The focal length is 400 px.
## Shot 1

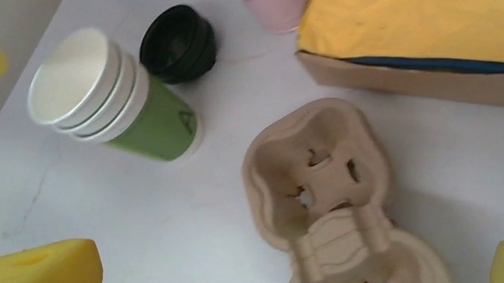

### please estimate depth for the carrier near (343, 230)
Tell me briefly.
Looks like 259 mm.

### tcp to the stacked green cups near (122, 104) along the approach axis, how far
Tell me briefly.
Still 214 mm.

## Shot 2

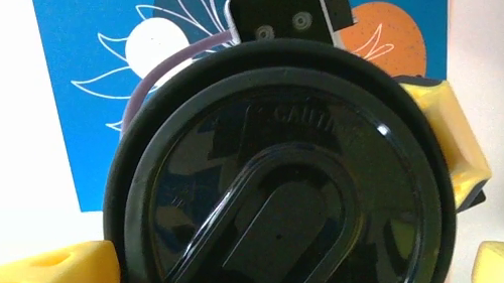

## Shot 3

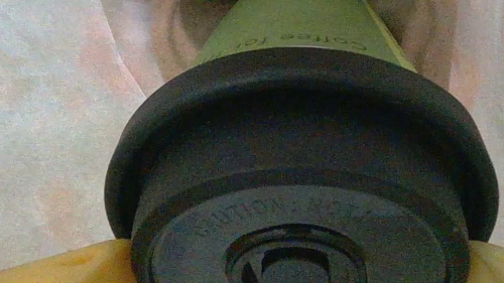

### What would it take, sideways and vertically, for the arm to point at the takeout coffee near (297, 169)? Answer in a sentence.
Slide 0 mm right and 34 mm up.

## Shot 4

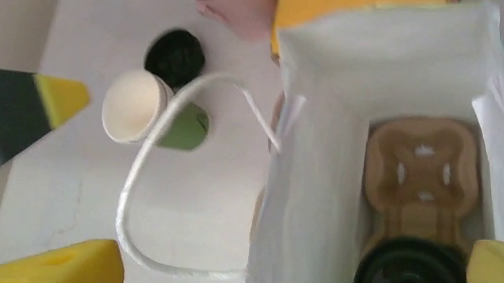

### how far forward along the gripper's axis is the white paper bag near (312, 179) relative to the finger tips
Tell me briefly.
Estimated 173 mm.

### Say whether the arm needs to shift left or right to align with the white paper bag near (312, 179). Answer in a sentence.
Pretty sure it's right.

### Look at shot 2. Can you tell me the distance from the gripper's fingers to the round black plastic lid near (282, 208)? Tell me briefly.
Roughly 19 mm.

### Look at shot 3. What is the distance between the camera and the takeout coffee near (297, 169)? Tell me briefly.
About 67 mm.

